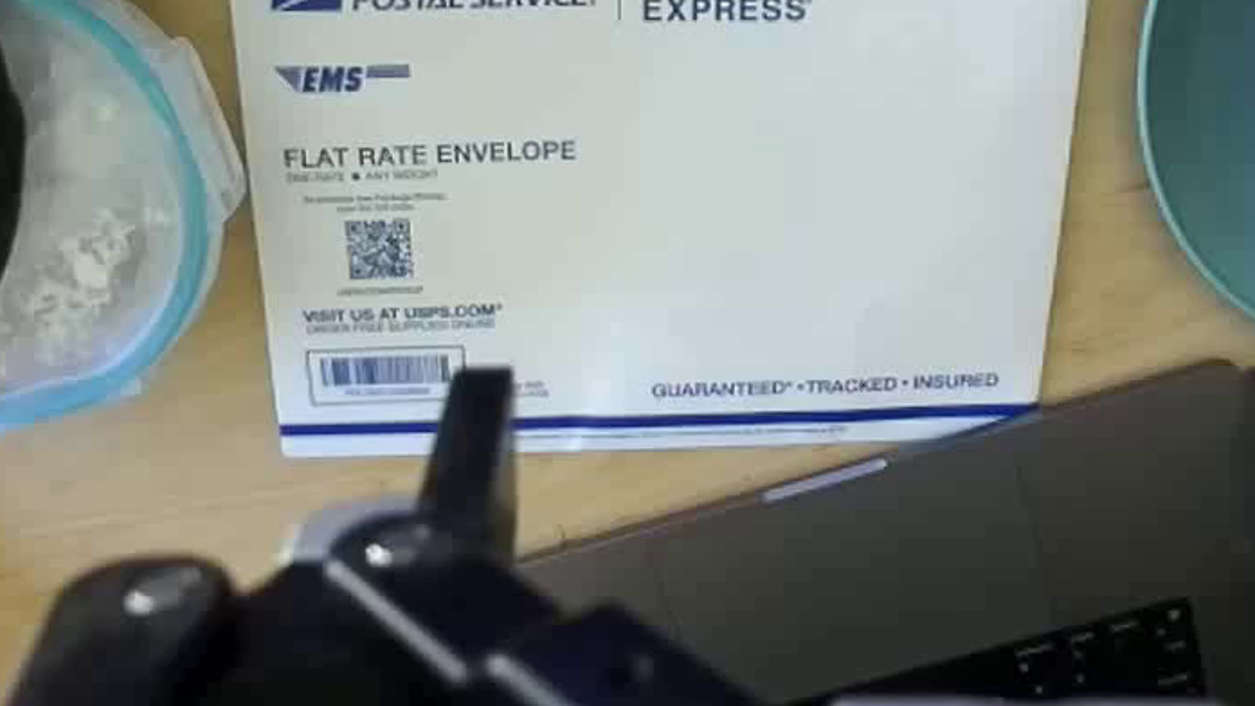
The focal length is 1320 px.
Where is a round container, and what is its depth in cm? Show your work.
Pixel: (134, 171)
Edge pixels: (36, 420), (131, 6)
Apparent span = sqrt((131 - 36)**2 + (420 - 6)**2) = 425 px
True span ~ 14.8 cm
Distance from the camera = focal length * true span / apparent span = 1320 * 14.8 / 425 = 46.0 cm
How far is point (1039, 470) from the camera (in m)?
0.558
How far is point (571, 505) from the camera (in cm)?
57.3
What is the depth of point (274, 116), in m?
0.503
